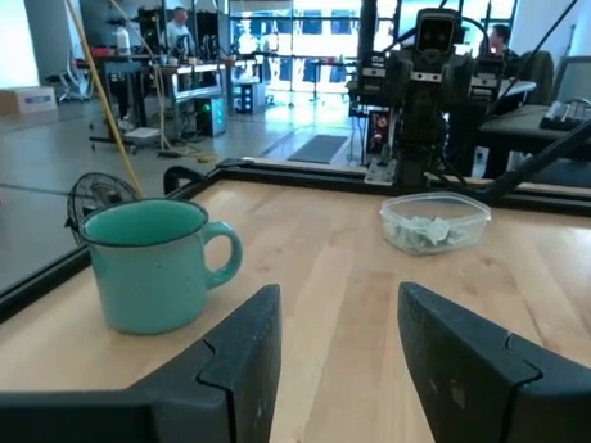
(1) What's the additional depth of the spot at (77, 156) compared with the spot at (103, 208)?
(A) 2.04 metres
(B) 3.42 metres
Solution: (B) 3.42 metres
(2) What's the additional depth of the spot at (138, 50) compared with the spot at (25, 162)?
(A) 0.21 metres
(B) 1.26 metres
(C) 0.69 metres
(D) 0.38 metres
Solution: (C) 0.69 metres
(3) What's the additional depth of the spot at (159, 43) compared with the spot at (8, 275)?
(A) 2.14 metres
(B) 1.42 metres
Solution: (A) 2.14 metres
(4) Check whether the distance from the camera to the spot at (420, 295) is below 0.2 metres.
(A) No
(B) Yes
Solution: (B) Yes
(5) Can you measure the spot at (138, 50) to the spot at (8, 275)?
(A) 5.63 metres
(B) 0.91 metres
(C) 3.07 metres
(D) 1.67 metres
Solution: (C) 3.07 metres
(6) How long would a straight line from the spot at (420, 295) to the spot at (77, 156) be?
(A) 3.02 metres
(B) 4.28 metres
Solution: (B) 4.28 metres
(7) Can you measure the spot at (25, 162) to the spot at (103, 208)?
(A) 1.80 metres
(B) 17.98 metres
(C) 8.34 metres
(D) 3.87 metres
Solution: (D) 3.87 metres
